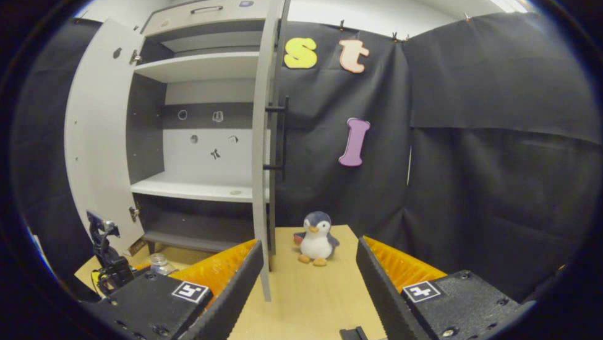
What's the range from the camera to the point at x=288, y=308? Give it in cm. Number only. 51.4
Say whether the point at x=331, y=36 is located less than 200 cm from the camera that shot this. yes
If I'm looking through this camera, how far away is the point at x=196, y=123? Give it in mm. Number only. 706
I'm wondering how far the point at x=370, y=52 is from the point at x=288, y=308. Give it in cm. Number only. 148.2
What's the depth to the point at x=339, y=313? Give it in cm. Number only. 49.1
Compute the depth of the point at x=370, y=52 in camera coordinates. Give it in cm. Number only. 95.4
